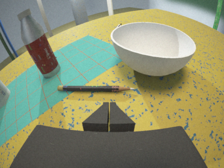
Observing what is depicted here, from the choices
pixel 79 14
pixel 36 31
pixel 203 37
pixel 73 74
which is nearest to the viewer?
pixel 36 31

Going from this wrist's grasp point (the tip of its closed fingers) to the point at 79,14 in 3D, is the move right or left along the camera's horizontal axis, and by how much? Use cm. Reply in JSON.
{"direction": "left", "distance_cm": 68.0}

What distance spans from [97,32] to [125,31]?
7.81 inches

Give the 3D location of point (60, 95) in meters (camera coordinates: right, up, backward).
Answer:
(-0.098, -0.021, -0.187)

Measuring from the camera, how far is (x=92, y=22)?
507mm

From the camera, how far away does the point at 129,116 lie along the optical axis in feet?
0.476

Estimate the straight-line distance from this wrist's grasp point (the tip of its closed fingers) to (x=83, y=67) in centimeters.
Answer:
13.1

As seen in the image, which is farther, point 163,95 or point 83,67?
point 83,67

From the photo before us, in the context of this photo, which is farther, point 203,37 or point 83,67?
point 203,37

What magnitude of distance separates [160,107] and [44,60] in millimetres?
241

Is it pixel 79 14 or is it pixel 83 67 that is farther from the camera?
pixel 79 14

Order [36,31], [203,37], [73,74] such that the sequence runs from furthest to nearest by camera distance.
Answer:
[203,37], [73,74], [36,31]

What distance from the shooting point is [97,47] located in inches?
11.38

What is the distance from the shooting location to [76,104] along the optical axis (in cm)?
16.9

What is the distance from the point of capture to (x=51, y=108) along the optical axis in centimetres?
16.8

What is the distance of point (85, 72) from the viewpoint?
0.721 feet

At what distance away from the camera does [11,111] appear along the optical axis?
16.9 centimetres

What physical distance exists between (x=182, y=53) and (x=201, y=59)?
0.105m

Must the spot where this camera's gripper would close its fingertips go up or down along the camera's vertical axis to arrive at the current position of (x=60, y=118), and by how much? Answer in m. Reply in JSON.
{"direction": "down", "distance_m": 0.024}

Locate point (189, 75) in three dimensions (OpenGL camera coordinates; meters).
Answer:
(0.164, 0.018, -0.182)

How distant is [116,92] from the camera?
6.98 inches

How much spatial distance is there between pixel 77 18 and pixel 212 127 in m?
2.448

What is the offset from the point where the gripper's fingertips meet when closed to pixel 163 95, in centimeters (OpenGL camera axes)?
(8.9, 1.4, -1.9)

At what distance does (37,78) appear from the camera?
0.235m

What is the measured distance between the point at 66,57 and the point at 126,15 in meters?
0.497

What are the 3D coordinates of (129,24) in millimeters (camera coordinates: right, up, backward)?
(40, 137, -216)

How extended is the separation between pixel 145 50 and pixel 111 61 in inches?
3.52
